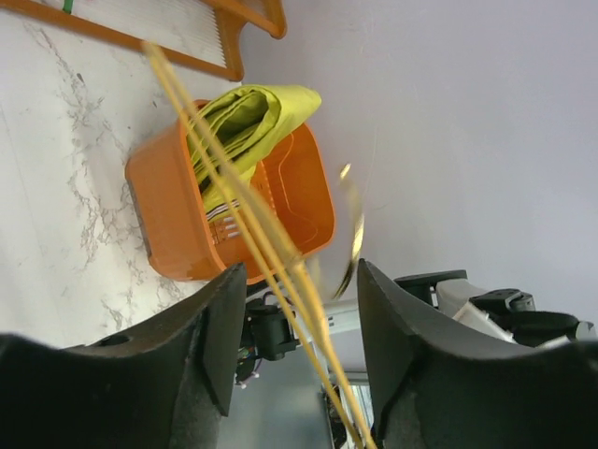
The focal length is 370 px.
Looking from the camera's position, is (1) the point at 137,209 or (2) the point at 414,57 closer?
(1) the point at 137,209

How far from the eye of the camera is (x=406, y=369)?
0.07m

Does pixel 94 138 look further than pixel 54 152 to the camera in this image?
Yes

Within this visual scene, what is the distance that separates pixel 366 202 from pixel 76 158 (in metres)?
0.58

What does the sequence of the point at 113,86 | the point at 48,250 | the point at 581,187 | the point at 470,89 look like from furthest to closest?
the point at 470,89
the point at 581,187
the point at 113,86
the point at 48,250

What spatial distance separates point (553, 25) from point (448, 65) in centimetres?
17.6

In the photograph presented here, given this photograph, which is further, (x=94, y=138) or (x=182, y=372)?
(x=94, y=138)

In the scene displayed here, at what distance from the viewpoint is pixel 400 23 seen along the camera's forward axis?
75.7 centimetres

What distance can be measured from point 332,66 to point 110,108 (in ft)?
1.61

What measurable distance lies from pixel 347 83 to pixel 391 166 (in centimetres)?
21.6

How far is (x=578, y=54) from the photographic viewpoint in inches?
24.59

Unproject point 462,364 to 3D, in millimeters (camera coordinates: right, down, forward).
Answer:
(21, 19, 49)

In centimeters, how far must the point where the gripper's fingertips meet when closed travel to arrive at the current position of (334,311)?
49.7

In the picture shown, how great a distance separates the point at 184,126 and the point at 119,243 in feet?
0.69

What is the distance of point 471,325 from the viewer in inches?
9.97

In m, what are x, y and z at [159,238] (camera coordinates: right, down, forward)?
(-0.218, 0.020, 0.549)

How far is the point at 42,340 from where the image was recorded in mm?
442

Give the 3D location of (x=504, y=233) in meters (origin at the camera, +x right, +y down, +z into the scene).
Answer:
(0.398, 0.015, 0.725)

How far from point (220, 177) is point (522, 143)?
562 mm

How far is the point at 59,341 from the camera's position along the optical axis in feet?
1.50

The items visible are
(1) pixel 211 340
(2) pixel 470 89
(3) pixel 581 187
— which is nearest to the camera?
(1) pixel 211 340

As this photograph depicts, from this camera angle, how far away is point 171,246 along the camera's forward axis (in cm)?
53.4

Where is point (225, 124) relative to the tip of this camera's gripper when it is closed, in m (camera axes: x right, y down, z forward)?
(-0.108, -0.159, 0.359)

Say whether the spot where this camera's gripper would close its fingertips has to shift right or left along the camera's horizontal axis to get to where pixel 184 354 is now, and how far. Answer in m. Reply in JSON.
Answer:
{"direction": "left", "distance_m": 0.022}

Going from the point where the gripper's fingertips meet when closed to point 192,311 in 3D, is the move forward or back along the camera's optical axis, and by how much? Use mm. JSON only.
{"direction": "back", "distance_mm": 57}

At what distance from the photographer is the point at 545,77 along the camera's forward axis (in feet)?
2.14

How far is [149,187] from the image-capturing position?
0.54m
